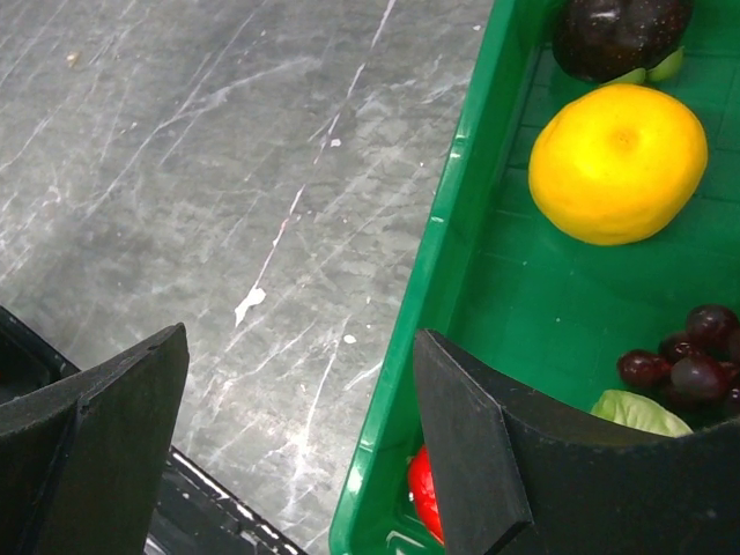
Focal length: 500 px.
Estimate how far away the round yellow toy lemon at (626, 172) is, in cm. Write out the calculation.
True size ~ 7.2 cm
Opposite edges: (563, 108), (672, 218)
Apparent size = sqrt((672 - 563)**2 + (218 - 108)**2) = 155 px
Distance from the camera = focal length * true size / apparent size = 500 * 7.2 / 155 = 23.2 cm
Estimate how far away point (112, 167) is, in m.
0.456
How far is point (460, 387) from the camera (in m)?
0.099
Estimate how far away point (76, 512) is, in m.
0.082
